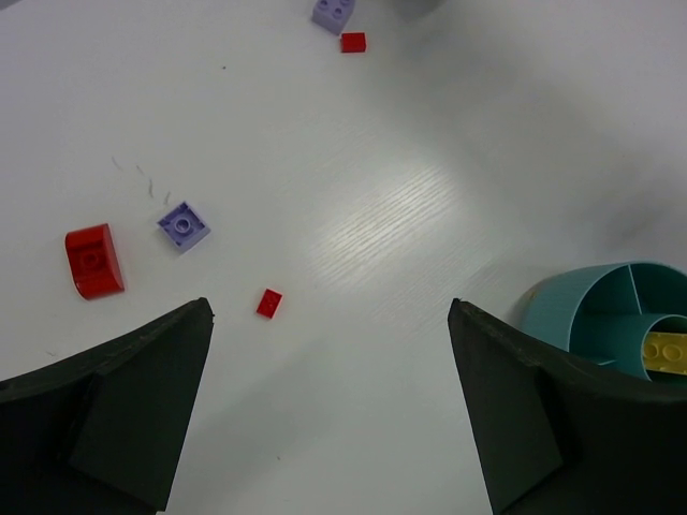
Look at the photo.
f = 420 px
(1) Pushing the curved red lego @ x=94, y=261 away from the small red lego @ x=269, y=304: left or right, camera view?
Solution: Left
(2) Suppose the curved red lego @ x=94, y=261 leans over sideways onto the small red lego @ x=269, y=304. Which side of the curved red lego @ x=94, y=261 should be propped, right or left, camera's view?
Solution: Right
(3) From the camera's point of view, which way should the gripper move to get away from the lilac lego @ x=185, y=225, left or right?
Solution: Right
